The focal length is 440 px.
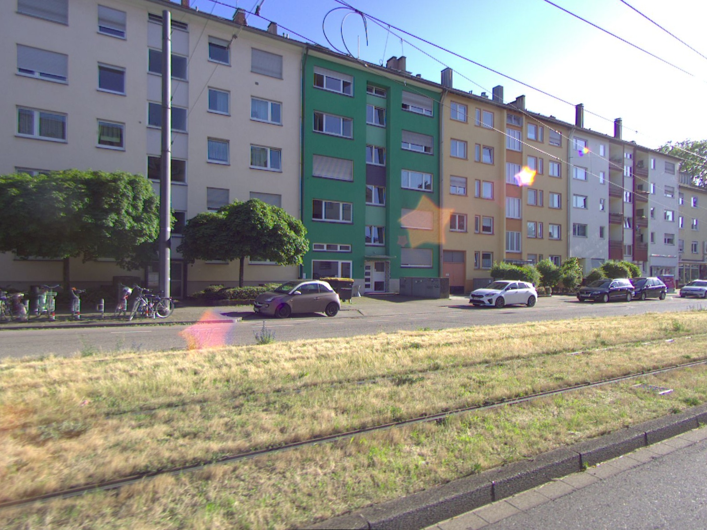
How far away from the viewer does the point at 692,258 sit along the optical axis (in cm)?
5875

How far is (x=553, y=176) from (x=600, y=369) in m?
40.4

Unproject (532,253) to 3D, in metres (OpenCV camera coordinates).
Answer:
(16.38, -1.00, 40.47)

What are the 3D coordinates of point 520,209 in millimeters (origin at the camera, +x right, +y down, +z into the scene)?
(14747, -4699, 38980)

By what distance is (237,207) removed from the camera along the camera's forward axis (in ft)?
66.0

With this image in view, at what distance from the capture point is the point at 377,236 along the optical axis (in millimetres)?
32371

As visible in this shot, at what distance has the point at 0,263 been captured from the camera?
775 inches

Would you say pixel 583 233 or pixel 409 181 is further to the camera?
pixel 583 233

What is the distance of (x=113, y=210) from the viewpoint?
52.8ft

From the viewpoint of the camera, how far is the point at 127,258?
63.4 ft

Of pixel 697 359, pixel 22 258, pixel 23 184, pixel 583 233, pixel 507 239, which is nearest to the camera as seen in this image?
pixel 697 359

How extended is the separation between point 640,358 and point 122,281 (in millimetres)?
17955

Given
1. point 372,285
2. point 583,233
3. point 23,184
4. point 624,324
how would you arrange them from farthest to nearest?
point 583,233 → point 372,285 → point 23,184 → point 624,324

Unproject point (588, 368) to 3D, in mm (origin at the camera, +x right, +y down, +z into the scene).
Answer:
(3303, 1393, 6220)

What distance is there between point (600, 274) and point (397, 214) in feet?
66.2

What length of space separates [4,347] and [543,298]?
1083 inches

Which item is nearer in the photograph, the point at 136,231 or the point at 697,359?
the point at 697,359

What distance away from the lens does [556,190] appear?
42518mm

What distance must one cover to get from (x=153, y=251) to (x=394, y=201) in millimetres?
17793

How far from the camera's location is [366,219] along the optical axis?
1230 inches

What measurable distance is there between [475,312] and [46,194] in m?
16.8

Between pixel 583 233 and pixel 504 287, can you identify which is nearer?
pixel 504 287

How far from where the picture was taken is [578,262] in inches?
1771
